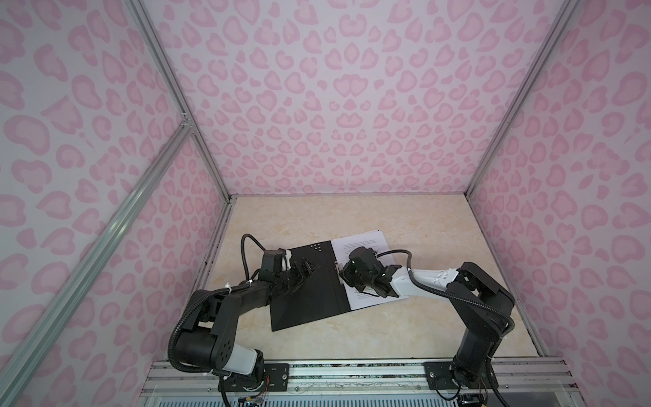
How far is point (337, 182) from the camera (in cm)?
122.1
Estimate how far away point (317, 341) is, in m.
0.816
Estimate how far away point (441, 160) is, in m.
1.129
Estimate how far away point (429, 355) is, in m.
0.793
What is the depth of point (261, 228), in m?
1.116
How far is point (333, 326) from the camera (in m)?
0.844
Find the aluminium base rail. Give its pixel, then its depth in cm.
(511, 375), 75.8 cm
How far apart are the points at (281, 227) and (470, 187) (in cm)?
91.1
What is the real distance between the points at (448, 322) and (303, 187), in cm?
82.9
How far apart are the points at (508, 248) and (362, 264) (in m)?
0.683
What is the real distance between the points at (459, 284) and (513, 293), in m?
0.660
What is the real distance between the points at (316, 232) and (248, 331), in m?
0.455
